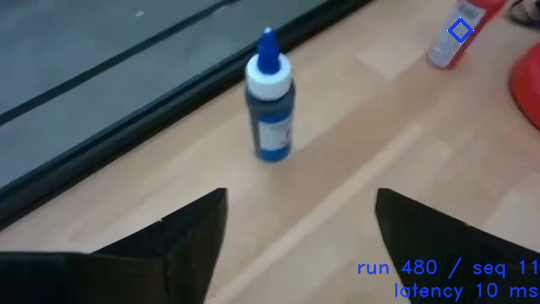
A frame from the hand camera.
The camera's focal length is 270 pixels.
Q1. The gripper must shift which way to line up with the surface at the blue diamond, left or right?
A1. Horizontally, the surface at the blue diamond is offset from the gripper to the right.

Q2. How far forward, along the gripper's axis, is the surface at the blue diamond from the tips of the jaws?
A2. The along-axis distance from the fingertips to the surface at the blue diamond works out to 17.5 cm.

